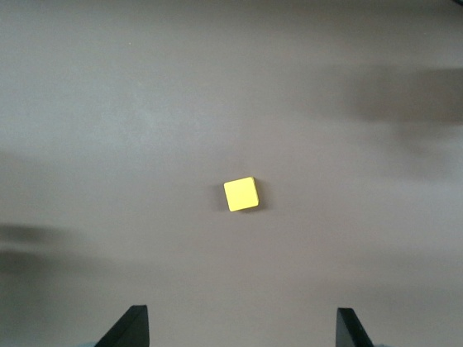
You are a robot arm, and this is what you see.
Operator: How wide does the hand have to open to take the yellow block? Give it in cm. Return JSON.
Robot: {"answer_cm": 5.1}
